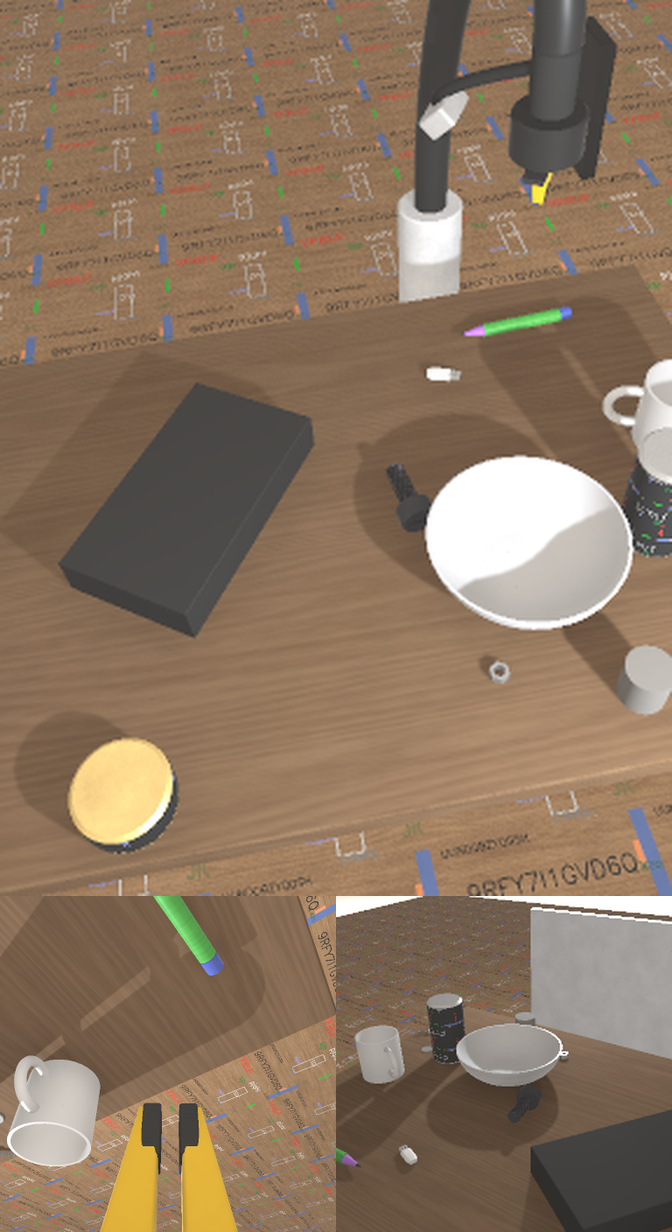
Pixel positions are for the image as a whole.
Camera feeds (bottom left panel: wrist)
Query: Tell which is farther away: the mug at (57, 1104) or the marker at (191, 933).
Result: mug
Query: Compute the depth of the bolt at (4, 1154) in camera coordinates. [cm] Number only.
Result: 47.0
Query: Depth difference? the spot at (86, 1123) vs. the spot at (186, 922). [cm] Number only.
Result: 7.9
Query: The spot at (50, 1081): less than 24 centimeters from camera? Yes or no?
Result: no
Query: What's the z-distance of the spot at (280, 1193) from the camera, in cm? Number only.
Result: 216.9
